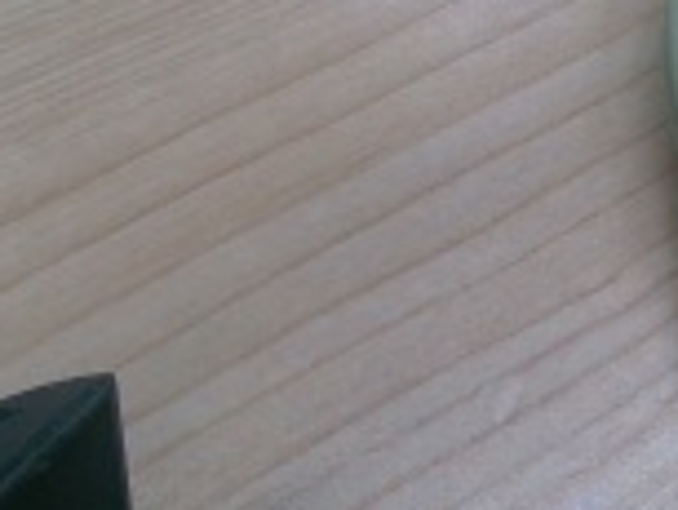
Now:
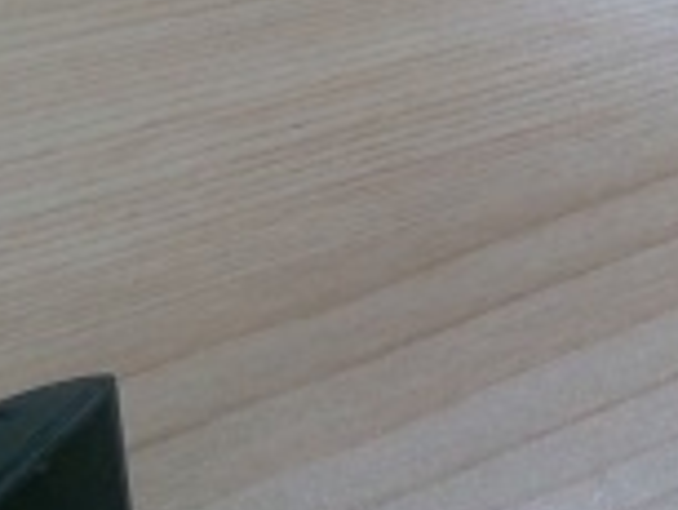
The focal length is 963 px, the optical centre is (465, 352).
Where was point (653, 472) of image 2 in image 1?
hidden
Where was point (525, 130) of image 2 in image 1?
out of view
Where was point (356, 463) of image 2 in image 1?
out of view
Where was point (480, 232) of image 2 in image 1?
out of view
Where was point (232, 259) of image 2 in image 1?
out of view
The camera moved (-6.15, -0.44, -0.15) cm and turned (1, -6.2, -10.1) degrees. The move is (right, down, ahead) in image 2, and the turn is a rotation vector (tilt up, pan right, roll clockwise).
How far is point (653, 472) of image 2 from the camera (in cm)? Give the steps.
Match in image 1: hidden, so can't triangulate
Depth ~ 12.1 cm
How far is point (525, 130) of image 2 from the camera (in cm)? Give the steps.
Match in image 1: out of view, so can't triangulate
Depth ~ 15.0 cm
